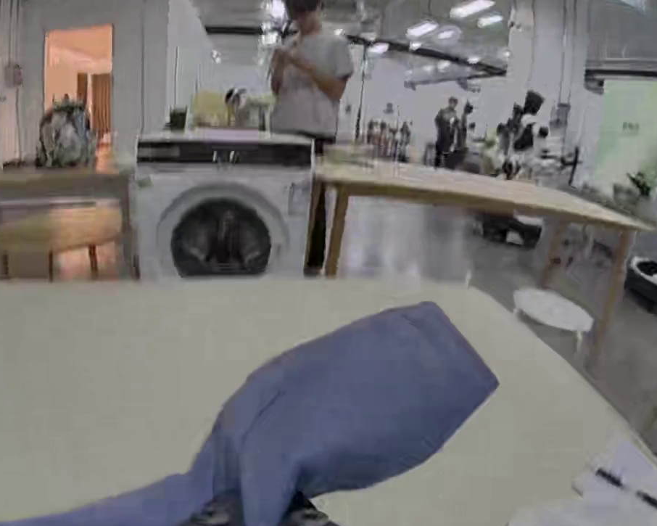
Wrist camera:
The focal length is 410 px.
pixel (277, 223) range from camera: 1394 millimeters
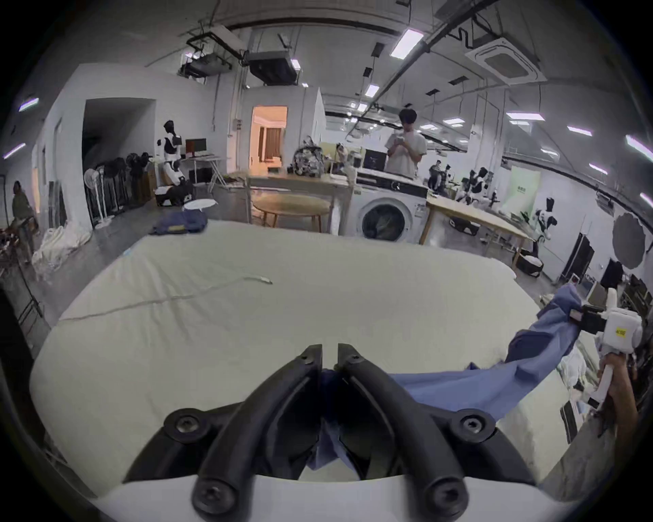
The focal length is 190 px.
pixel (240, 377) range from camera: 303 millimeters
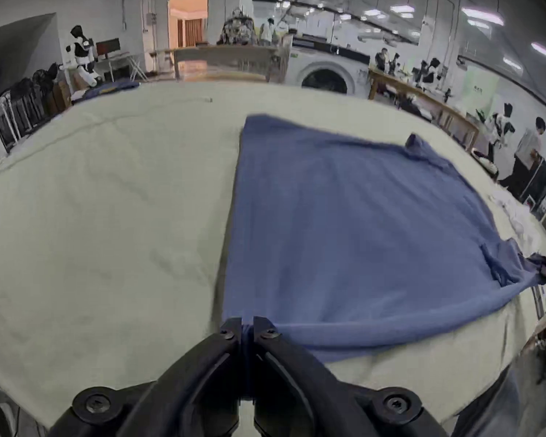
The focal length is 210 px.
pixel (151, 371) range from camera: 118 millimeters
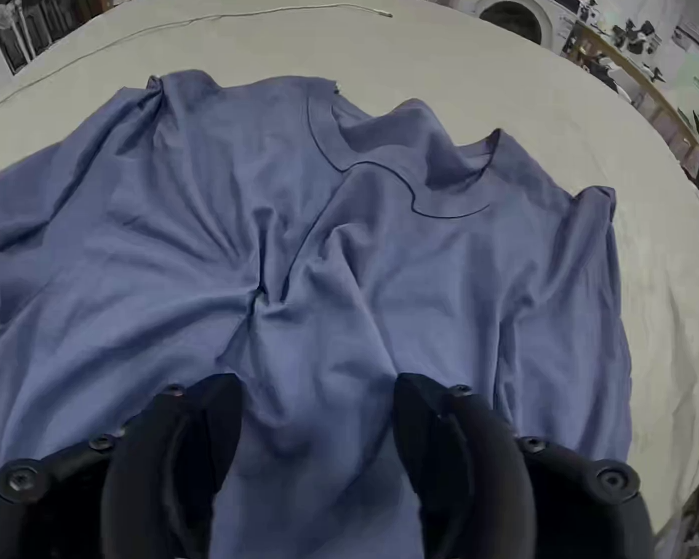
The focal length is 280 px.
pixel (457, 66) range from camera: 271 millimeters
